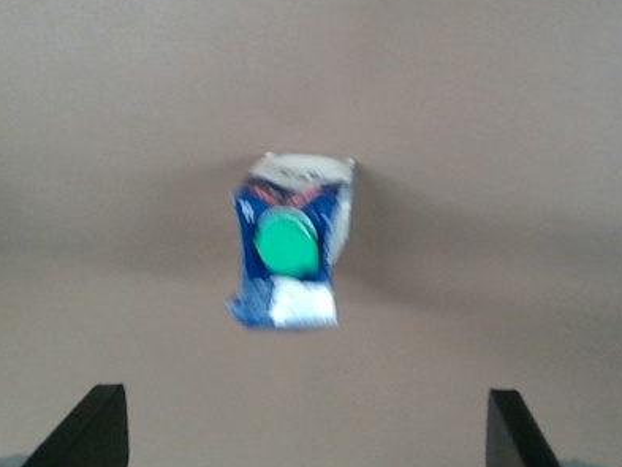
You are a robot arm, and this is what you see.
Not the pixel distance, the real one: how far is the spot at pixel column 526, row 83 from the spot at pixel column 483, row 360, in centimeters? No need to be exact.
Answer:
That's roughly 25 centimeters.
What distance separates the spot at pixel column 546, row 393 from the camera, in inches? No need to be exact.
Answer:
I'd say 22 inches.
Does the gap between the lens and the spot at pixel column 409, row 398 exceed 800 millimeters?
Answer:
No
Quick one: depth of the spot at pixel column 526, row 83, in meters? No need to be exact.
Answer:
Around 0.49 meters.
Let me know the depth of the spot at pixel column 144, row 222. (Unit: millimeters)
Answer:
That's 552 millimeters.
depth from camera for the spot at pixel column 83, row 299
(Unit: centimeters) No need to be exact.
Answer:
Roughly 58 centimeters.
